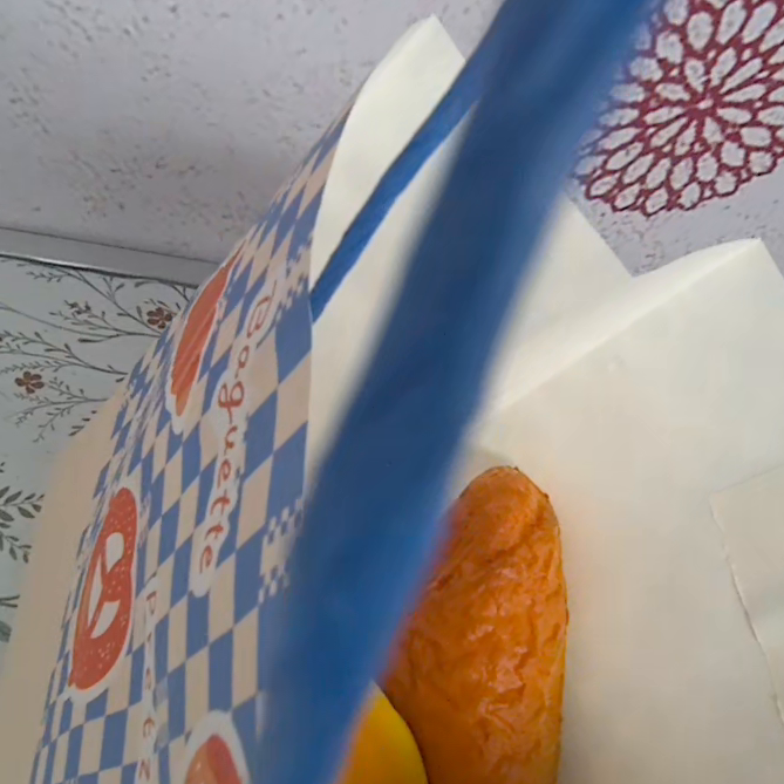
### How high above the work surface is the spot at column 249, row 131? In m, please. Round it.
It's 0.08 meters up.

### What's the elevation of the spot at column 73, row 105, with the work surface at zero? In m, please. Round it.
It's 0.08 meters up.

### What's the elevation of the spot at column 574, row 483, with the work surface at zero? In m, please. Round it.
Its height is 0.19 meters.

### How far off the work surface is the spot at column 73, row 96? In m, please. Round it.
Its height is 0.09 meters.

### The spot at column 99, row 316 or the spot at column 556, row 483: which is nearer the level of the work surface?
The spot at column 99, row 316 is lower.

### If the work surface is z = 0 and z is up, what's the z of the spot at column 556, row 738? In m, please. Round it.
Its height is 0.15 meters.

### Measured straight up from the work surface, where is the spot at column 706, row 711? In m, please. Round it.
It's 0.19 meters up.

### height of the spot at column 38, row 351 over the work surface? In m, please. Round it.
It's 0.00 meters up.

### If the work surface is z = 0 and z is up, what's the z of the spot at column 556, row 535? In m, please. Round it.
Its height is 0.18 meters.

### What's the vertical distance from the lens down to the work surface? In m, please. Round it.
It's 0.40 meters up.

